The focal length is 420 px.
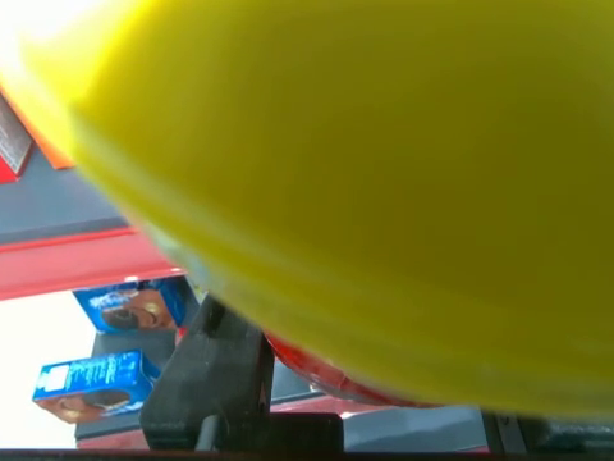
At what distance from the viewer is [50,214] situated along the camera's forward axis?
0.293 metres

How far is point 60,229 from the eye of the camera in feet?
0.922

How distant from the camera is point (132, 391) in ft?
1.829

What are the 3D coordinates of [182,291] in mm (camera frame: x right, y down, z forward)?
(-185, 91, 638)

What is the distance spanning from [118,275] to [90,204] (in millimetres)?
53

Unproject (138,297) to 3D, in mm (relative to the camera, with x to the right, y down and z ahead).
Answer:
(-233, 93, 596)

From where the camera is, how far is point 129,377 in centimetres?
54.9

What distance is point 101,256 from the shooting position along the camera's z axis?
0.925ft

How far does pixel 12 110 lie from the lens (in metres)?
0.309

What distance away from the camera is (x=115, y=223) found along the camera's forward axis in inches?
11.14

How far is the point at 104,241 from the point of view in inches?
10.93

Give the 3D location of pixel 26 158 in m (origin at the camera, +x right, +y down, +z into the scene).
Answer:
(-0.209, -0.054, 0.326)

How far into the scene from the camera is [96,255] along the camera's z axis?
28.1cm
